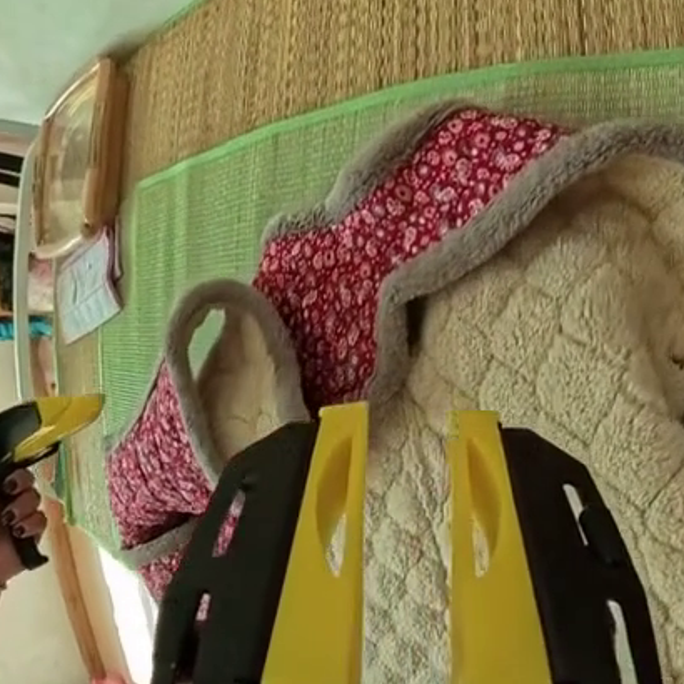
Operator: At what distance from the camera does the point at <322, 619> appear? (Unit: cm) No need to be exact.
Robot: 6
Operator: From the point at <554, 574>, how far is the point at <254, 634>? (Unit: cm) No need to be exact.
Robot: 5
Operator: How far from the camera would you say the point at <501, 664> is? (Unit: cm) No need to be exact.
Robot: 5
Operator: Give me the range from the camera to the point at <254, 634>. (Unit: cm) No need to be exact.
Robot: 6
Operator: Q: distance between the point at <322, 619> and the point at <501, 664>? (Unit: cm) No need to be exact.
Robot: 3
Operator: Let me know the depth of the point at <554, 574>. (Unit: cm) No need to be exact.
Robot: 7
